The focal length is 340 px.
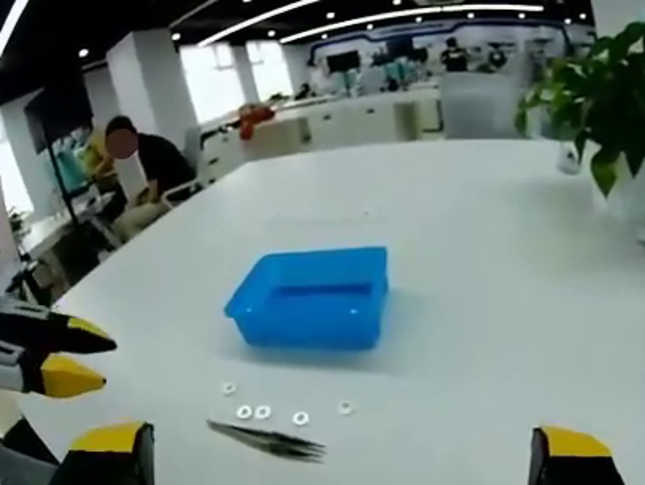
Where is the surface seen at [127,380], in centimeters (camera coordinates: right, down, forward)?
(-25.4, 17.2, 35.3)

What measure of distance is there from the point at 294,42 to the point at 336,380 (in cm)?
676.9

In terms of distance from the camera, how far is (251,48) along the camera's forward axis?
5551 millimetres

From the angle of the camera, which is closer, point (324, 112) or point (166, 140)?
point (166, 140)

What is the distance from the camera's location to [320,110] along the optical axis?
2.79 meters

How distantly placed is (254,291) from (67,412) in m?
0.32

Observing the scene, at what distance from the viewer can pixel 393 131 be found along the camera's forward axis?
262.0 centimetres

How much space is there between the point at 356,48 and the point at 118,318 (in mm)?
6194

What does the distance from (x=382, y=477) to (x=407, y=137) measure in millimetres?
3040

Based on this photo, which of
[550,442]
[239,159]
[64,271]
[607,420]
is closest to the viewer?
[550,442]

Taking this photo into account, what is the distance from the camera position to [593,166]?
366mm

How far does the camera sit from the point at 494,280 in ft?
1.21

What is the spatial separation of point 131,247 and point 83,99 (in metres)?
1.22

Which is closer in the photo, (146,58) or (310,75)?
(146,58)

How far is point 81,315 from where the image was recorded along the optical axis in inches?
21.32

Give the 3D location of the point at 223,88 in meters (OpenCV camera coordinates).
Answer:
(-1.847, -2.863, 5.562)

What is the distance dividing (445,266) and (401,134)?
8.492 ft

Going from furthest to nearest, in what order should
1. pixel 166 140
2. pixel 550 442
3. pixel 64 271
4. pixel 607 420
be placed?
pixel 64 271 → pixel 166 140 → pixel 607 420 → pixel 550 442

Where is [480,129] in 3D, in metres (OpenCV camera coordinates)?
(0.765, -0.568, 1.454)

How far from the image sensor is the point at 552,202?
0.51 meters

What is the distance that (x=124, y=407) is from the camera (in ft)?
1.02

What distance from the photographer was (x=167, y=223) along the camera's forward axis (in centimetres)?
89.4

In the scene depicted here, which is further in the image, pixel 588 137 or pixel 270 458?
pixel 588 137
